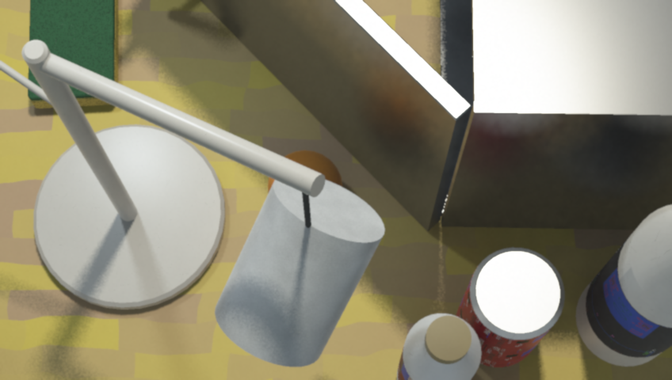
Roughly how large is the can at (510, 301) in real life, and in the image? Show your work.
True span ≈ 7.6 cm
Edges: (479, 338), (546, 259)
Span in pixels = √((546 - 479)² + (338 - 259)²) = 104 px
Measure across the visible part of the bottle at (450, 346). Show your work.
True span ≈ 5.3 cm
Edges: (403, 346), (480, 346)
Span in pixels = 480 - 403 = 77 px
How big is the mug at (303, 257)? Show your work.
True span ≈ 11.4 cm
Edges: (254, 356), (339, 186)
Span in pixels = √((339 - 254)² + (356 - 186)²) = 190 px
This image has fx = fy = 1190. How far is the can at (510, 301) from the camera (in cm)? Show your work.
Depth = focal length × true span / span in pixels = 1190 × 7.6 / 104 = 87.0 cm
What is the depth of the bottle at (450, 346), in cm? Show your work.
Depth = focal length × true span / span in pixels = 1190 × 5.3 / 77 = 81.9 cm
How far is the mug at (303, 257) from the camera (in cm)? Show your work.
Depth = focal length × true span / span in pixels = 1190 × 11.4 / 190 = 71.4 cm
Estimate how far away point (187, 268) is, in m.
0.941
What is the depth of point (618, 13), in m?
0.748
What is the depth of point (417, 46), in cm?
101.5
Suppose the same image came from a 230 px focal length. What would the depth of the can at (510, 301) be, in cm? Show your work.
Depth = focal length × true span / span in pixels = 230 × 7.6 / 104 = 16.8 cm
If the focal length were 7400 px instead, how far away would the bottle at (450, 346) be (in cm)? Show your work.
Depth = focal length × true span / span in pixels = 7400 × 5.3 / 77 = 509.4 cm
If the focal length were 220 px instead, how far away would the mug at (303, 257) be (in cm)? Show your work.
Depth = focal length × true span / span in pixels = 220 × 11.4 / 190 = 13.2 cm
